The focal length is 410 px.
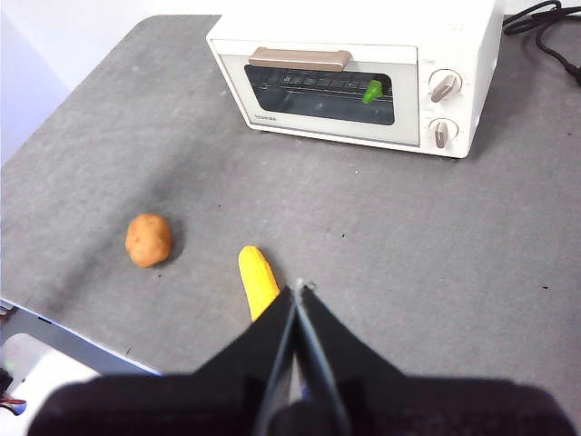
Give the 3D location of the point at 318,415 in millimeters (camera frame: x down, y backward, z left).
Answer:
(41, -84, -4)

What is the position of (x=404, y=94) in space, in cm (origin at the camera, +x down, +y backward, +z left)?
(-15.3, -51.5, -13.4)

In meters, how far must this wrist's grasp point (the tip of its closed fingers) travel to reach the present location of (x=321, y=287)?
0.409

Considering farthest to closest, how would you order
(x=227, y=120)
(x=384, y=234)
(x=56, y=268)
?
1. (x=227, y=120)
2. (x=56, y=268)
3. (x=384, y=234)

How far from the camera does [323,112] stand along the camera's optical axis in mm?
622

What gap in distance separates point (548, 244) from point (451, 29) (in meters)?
0.276

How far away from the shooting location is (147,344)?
0.552m

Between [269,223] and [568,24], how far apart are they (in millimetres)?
611

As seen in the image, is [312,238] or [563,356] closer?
[563,356]

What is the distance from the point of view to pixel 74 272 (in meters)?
0.656

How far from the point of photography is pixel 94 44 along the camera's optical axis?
127.7 cm

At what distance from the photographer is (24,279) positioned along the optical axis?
0.675 metres

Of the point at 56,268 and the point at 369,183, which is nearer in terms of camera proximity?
the point at 369,183

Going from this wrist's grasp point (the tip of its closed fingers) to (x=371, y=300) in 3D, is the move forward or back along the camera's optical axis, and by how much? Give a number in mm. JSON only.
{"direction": "forward", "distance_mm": 376}

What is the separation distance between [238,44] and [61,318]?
0.474 meters

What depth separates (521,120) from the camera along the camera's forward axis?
607mm

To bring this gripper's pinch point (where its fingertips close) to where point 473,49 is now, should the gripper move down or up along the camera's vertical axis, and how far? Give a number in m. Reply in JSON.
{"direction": "up", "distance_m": 0.200}

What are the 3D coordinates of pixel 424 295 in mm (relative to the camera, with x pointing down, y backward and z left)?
(96, -496, -153)

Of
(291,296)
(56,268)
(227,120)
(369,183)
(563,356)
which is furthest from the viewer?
(227,120)

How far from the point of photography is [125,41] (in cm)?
104.9

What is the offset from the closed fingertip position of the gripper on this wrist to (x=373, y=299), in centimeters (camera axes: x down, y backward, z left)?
(7.7, -37.5, -9.4)

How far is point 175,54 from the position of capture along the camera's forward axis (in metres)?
0.955

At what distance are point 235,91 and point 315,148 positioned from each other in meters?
0.157

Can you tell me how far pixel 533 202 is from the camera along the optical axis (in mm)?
529

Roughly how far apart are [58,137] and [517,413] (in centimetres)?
100.7

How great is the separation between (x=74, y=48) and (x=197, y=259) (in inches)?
43.61

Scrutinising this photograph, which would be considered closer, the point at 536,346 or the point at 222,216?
the point at 536,346
